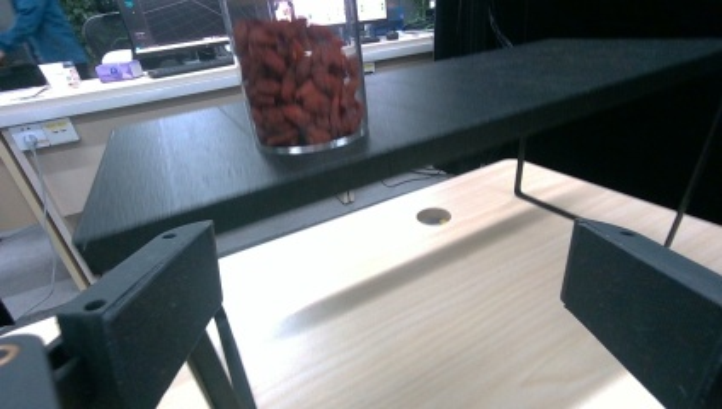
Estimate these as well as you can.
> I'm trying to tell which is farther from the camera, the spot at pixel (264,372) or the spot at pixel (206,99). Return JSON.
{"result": "spot at pixel (206,99)"}
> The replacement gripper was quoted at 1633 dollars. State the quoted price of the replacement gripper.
The replacement gripper was quoted at 1633 dollars.
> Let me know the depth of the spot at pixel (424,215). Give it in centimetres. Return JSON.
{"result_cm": 53.1}
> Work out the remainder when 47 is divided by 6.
The remainder is 5.
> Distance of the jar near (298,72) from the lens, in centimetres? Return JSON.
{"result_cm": 19.8}
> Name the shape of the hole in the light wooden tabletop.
Round.
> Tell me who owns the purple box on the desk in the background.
Can't tell from the photo.
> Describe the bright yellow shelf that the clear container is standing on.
The shelf is black, not yellow.
